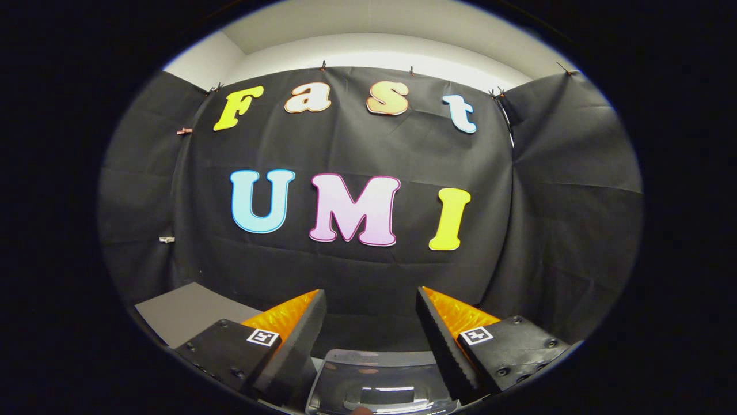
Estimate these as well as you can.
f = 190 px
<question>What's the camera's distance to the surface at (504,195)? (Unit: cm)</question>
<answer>76.7 cm</answer>
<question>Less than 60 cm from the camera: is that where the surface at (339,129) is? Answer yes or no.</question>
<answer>no</answer>
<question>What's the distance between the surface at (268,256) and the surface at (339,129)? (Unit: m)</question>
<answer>0.704 m</answer>
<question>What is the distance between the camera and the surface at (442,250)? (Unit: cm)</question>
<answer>76.3 cm</answer>
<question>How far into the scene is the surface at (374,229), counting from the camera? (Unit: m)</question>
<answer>0.746 m</answer>
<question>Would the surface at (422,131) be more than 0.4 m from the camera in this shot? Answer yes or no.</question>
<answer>yes</answer>
